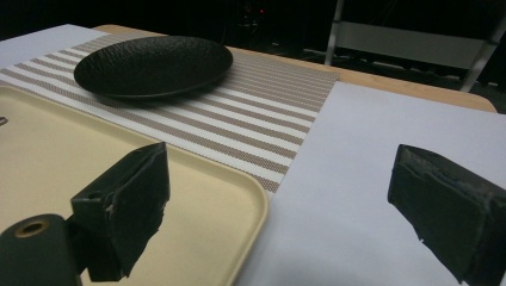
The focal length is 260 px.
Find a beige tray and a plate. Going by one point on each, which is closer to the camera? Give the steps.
Beige tray: at (62, 145), depth ≈ 24.6 cm
Plate: at (152, 67), depth ≈ 37.6 cm
Compare the depths: 24.6 < 37.6
Answer: beige tray
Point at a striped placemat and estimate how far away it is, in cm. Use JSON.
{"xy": [239, 122], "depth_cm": 28.8}
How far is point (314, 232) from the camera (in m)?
0.18
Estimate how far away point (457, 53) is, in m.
1.34
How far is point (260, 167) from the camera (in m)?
0.23
